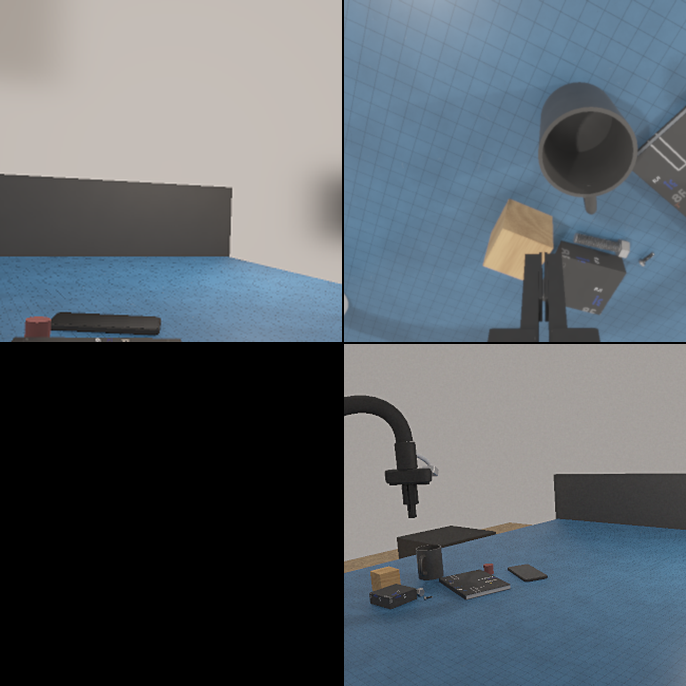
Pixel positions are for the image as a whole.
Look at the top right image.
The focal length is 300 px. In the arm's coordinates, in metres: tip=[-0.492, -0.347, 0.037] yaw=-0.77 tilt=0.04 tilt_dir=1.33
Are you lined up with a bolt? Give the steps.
Bolt: at (604, 243)
Going straight down, the gripper lands at: (544, 176)
Offset right in the picture: about 0.068 m
Offset up in the picture: about -0.128 m
Picture right, in the arm's axes = (cos(yaw), sin(yaw)) = (cos(-0.77), sin(-0.77)) = (0.718, -0.696)
Picture up, in the arm's axes = (-sin(yaw), cos(yaw)) = (0.696, 0.718)
Move = offset right * picture right + offset up * picture up = 0.068 * (0.718, -0.696) + (-0.128) * (0.696, 0.718) = (-0.040, -0.139) m
Target = tip + move = (-0.492, -0.347) + (-0.040, -0.139) = (-0.532, -0.486) m
Length of the move = sqrt((-0.040)^2 + (-0.139)^2) = 0.145 m
Lined up (within 0.02 m)? 0.145 >= 0.02, so no
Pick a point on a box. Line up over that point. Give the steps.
Box: at (589, 277)
Going straight down, the gripper lands at: (544, 176)
Offset right in the picture: about 0.052 m
Offset up in the picture: about -0.166 m
Picture right, in the arm's axes = (cos(yaw), sin(yaw)) = (cos(-0.77), sin(-0.77)) = (0.718, -0.696)
Picture up, in the arm's axes = (-sin(yaw), cos(yaw)) = (0.696, 0.718)
Move = offset right * picture right + offset up * picture up = 0.052 * (0.718, -0.696) + (-0.166) * (0.696, 0.718) = (-0.078, -0.155) m
Target = tip + move = (-0.492, -0.347) + (-0.078, -0.155) = (-0.570, -0.502) m
Length of the move = sqrt((-0.078)^2 + (-0.155)^2) = 0.174 m
Lined up before moving (within 0.02 m)? 0.174 >= 0.02, so no
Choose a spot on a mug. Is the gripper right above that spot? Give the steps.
Mug: at (584, 143)
Going straight down, the gripper lands at: (544, 176)
Offset right in the picture: about 0.039 m
Offset up in the picture: about -0.006 m (as if seen from straight overhead; perspective puts the point's pixel above the landing spot)
Picture right, in the arm's axes = (cos(yaw), sin(yaw)) = (cos(-0.77), sin(-0.77)) = (0.718, -0.696)
Picture up, in the arm's axes = (-sin(yaw), cos(yaw)) = (0.696, 0.718)
Move = offset right * picture right + offset up * picture up = 0.039 * (0.718, -0.696) + (-0.006) * (0.696, 0.718) = (0.024, -0.031) m
Target = tip + move = (-0.492, -0.347) + (0.024, -0.031) = (-0.468, -0.378) m
Length of the move = sqrt(0.024^2 + (-0.031)^2) = 0.039 m
Lined up (within 0.02 m)? 0.039 >= 0.02, so no
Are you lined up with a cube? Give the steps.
Cube: at (518, 239)
Going straight down, the gripper lands at: (544, 176)
Offset right in the picture: about -0.027 m
Offset up in the picture: about -0.086 m
Picture right, in the arm's axes = (cos(yaw), sin(yaw)) = (cos(-0.77), sin(-0.77)) = (0.718, -0.696)
Picture up, in the arm's axes = (-sin(yaw), cos(yaw)) = (0.696, 0.718)
Move = offset right * picture right + offset up * picture up = -0.027 * (0.718, -0.696) + (-0.086) * (0.696, 0.718) = (-0.079, -0.043) m
Target = tip + move = (-0.492, -0.347) + (-0.079, -0.043) = (-0.571, -0.390) m
Length of the move = sqrt((-0.079)^2 + (-0.043)^2) = 0.090 m
Lined up (within 0.02 m)? 0.090 >= 0.02, so no
